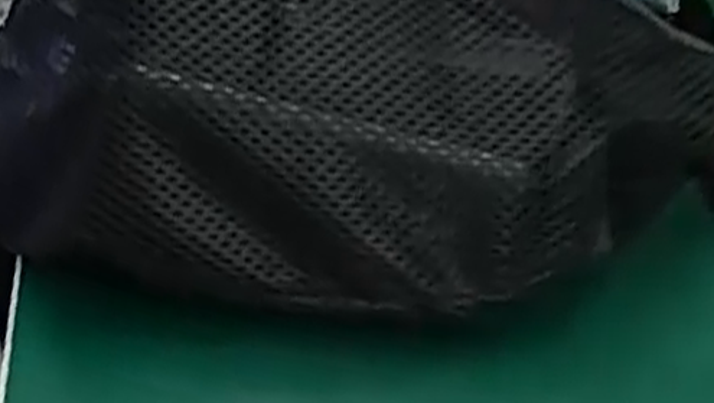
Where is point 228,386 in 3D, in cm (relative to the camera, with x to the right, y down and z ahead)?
(-3.9, 5.6, 34.3)

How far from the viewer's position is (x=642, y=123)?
35.4 cm

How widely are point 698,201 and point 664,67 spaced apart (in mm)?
64

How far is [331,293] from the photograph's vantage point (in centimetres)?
34.2

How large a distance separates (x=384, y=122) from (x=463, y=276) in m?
0.05

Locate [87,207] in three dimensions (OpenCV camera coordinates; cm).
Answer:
(-8.0, 0.2, 33.6)

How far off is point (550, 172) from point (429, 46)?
52 millimetres

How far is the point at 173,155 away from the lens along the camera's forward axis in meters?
0.33

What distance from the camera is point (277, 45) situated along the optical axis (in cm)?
33.6

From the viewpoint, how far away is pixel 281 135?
32.8 centimetres

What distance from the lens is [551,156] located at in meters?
0.34

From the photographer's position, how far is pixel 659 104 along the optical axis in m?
0.37

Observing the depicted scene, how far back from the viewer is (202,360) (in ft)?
1.13

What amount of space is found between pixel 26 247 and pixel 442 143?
0.462ft

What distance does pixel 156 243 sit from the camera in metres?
0.34

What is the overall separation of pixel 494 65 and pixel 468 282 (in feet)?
0.22

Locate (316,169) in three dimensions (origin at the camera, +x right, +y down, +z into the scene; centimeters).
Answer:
(-1.2, -0.9, 33.0)

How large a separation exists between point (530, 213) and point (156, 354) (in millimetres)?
121
